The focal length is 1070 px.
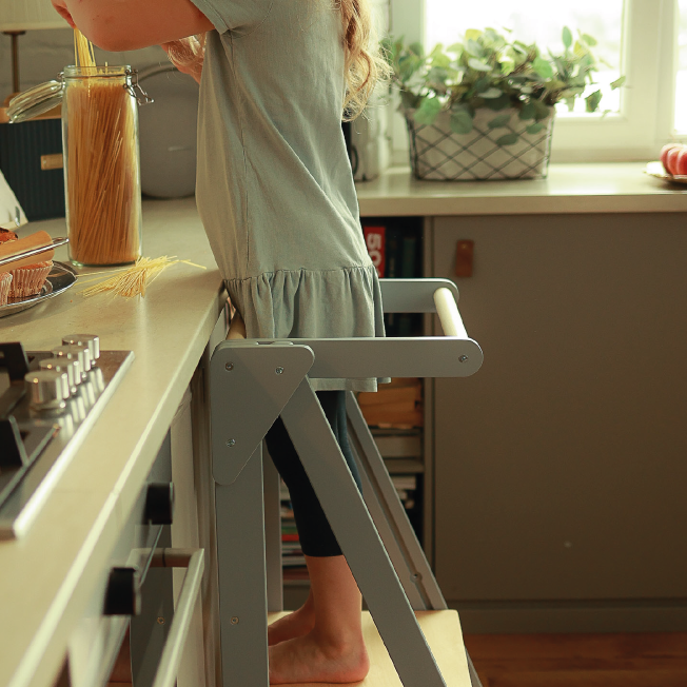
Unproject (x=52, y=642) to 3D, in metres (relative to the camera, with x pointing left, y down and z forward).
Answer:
(0.14, 0.14, 0.51)

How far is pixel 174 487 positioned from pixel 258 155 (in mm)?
408

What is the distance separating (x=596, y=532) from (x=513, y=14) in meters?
1.26

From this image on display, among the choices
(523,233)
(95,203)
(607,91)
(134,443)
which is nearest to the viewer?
(134,443)

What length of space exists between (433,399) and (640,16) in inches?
44.2

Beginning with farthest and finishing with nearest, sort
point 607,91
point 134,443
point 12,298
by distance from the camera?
point 607,91, point 12,298, point 134,443

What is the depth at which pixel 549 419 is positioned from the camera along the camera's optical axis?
7.54 feet

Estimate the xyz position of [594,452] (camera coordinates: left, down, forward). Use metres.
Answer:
(-0.53, 0.23, 2.32)

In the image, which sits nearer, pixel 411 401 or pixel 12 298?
pixel 12 298

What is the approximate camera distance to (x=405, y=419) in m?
2.32

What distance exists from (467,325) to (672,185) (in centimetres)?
53

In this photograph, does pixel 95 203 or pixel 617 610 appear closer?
pixel 95 203

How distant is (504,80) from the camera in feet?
7.57

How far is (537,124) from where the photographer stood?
2.32m

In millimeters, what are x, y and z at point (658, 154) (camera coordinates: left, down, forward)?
(-788, -476, 2724)

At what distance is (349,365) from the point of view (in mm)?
1206

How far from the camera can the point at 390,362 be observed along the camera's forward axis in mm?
1204

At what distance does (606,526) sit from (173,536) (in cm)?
142

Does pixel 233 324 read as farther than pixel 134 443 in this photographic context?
Yes

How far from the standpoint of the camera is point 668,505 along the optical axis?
2.35 m

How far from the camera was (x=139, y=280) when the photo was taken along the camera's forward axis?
1.30 meters

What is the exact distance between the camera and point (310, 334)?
1.33 m

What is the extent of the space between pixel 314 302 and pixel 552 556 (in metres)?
1.27
